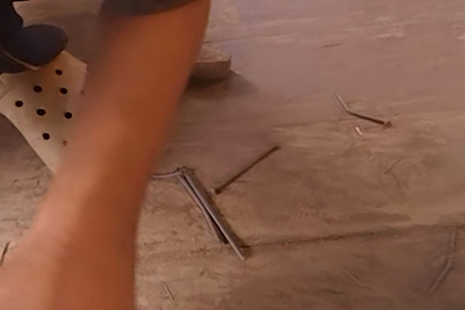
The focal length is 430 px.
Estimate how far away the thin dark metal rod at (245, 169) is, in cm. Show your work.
Endpoints: (213, 192), (279, 145)
Real size ≈ 8.9 cm
Apparent size = √((279 − 213)² + (192 − 145)²) = 81 px
Distance = focal length × real size ÷ apparent size = 430 × 8.9 ÷ 81 = 47.2 cm
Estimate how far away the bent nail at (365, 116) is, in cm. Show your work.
Endpoints: (334, 94), (391, 125)
Real size ≈ 7.6 cm
Apparent size = √((391 − 334)² + (125 − 94)²) = 65 px
Distance = focal length × real size ÷ apparent size = 430 × 7.6 ÷ 65 = 50.3 cm
